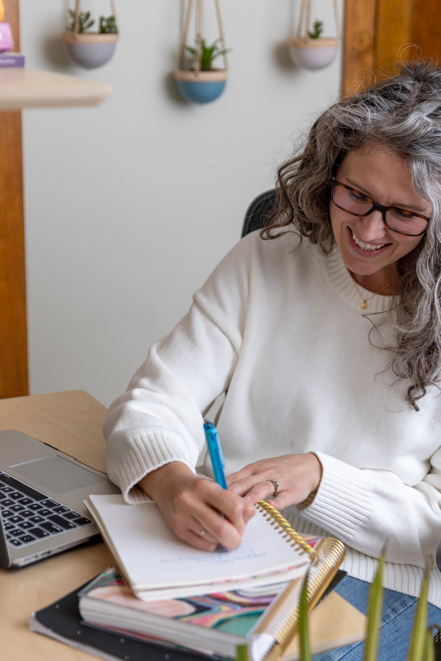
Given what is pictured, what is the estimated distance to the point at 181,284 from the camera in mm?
2432

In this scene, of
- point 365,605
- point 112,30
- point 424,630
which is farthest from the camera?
point 112,30

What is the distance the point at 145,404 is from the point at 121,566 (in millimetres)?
380

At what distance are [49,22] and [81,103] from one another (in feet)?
4.59

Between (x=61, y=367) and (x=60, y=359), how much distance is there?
2 centimetres

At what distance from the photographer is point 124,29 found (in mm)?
2147

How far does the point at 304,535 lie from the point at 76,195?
1381mm

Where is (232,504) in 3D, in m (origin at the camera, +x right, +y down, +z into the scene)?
(0.01, 0.21, 1.02)

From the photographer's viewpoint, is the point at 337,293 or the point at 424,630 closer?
the point at 424,630

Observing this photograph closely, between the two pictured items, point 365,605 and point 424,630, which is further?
point 365,605

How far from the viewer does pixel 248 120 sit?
2.37m

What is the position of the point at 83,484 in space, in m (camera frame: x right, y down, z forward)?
(-0.19, 0.22, 1.22)

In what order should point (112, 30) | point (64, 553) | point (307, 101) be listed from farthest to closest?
1. point (307, 101)
2. point (112, 30)
3. point (64, 553)

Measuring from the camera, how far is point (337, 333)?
1441 mm

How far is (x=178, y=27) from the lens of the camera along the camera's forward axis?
221cm

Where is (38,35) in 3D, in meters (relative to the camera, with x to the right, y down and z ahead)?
(-0.44, -0.71, 2.05)

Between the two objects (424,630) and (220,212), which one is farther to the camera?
(220,212)

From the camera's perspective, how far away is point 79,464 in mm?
1285

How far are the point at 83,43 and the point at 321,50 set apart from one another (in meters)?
0.67

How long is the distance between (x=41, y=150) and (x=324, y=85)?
854 mm

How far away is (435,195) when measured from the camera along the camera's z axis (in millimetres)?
1254

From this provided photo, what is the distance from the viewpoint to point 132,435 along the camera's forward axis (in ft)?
3.99

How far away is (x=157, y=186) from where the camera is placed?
2.30 meters
